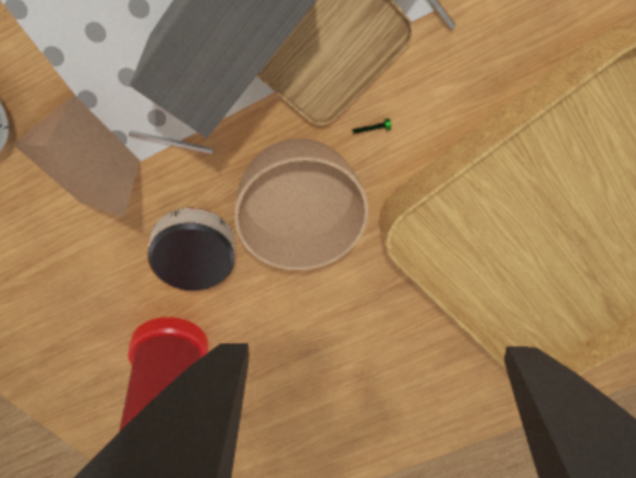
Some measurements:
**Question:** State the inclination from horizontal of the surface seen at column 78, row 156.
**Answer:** ~90 degrees

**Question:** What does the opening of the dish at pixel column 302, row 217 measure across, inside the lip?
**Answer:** ~0.118m

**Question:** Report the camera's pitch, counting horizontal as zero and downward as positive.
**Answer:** ~54 degrees

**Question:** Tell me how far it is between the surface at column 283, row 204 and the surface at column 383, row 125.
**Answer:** ~0.125m

